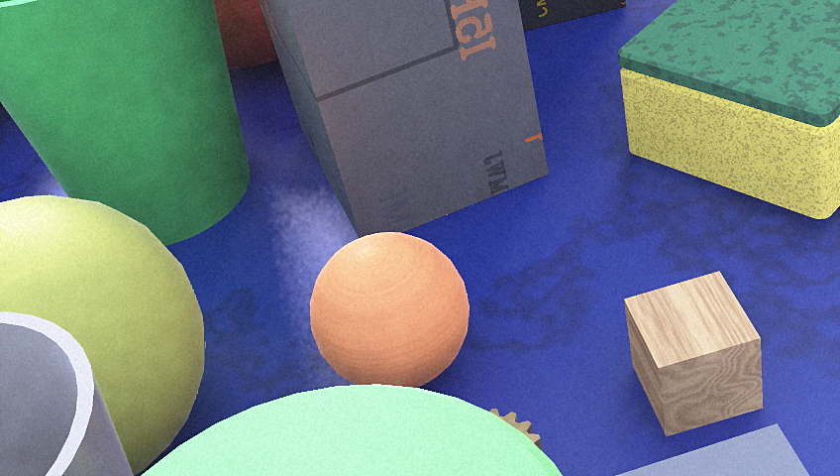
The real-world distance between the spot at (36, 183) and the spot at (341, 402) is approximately 31 centimeters.
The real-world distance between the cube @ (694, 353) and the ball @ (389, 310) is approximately 8 centimeters.
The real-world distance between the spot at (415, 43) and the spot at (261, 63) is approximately 14 centimeters.
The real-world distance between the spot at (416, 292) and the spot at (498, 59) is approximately 9 centimeters.
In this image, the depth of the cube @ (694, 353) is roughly 28 centimeters.
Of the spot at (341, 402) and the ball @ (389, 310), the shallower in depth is the spot at (341, 402).
